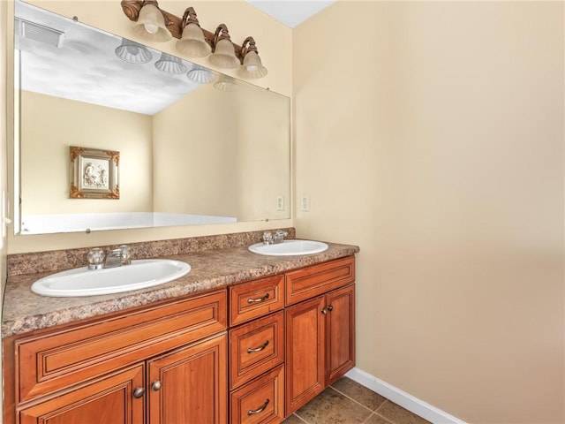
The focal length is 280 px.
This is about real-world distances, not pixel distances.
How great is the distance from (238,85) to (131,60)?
646 mm

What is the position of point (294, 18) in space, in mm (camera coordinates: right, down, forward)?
(86, -1393, 2031)

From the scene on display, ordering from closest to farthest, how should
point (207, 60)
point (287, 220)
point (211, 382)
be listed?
1. point (211, 382)
2. point (207, 60)
3. point (287, 220)

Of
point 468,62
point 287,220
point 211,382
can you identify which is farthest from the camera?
point 287,220

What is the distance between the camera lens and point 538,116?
1137 mm

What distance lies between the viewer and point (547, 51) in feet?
3.67

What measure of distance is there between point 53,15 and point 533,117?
6.61ft

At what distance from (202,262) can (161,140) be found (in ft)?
2.24

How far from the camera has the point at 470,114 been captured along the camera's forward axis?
1310 millimetres

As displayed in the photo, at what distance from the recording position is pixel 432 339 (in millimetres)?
1463

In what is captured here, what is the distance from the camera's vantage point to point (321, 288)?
1.53 meters

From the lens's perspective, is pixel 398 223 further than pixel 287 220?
No

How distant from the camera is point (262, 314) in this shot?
1258 millimetres

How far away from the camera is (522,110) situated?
1.17 metres

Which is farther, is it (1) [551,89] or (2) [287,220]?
(2) [287,220]

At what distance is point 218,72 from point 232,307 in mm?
1376

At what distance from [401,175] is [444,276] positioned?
563 mm

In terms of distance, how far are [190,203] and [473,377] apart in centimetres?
167

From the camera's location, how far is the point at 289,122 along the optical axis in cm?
215

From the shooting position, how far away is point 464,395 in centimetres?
136

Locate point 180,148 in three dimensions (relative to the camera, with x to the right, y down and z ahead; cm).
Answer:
(-56, -35, 155)

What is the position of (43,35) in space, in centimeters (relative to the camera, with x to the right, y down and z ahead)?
(-97, -72, 115)
